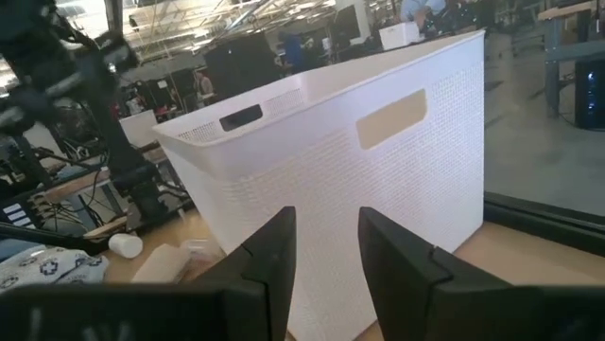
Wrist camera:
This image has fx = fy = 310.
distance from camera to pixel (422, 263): 2.6 in.
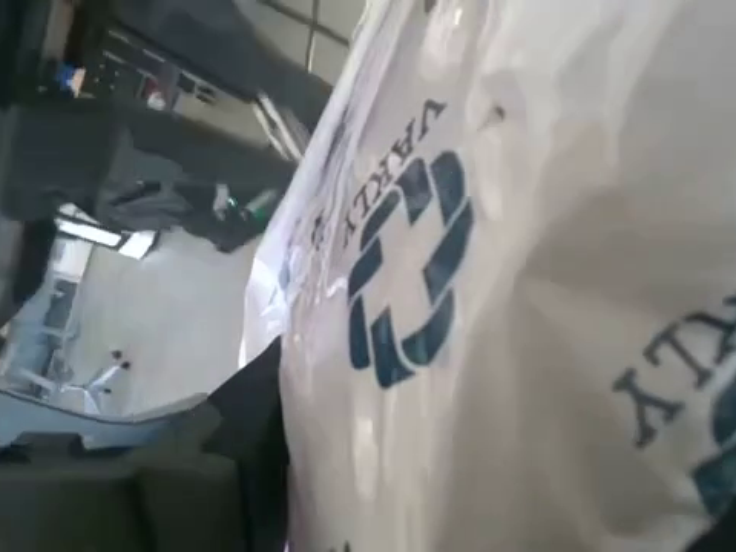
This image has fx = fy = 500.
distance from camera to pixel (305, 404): 3.1 in.
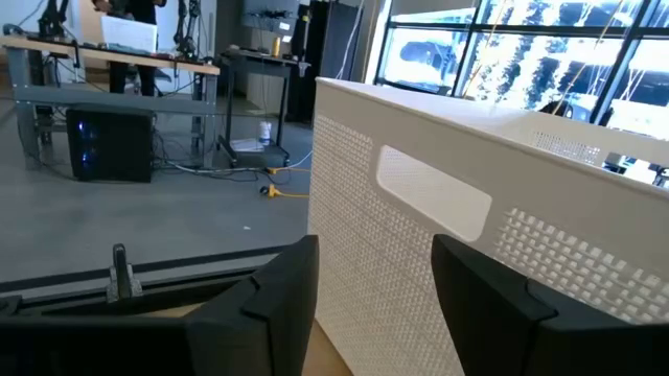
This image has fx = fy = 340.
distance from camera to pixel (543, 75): 114.1 in.
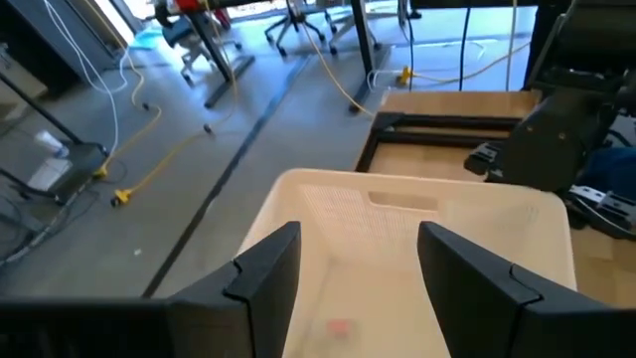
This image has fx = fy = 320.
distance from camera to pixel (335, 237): 18.8 in.
